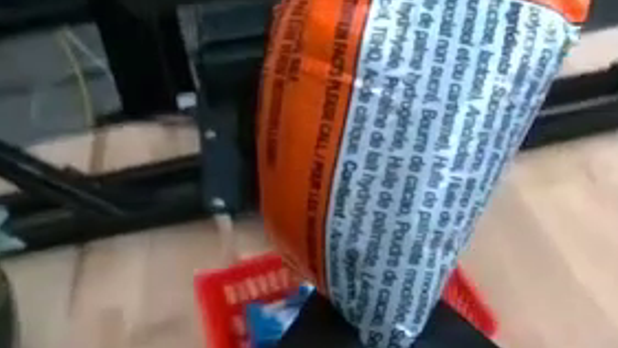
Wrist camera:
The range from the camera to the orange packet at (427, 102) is 0.08m.
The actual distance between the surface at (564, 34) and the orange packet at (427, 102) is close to 0.02m.
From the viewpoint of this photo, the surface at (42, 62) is 3.12m away.
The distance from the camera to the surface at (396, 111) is 0.08m.
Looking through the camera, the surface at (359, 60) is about 0.08m away.
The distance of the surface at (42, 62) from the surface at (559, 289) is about 3.01m.
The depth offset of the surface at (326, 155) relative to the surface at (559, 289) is -0.39m.
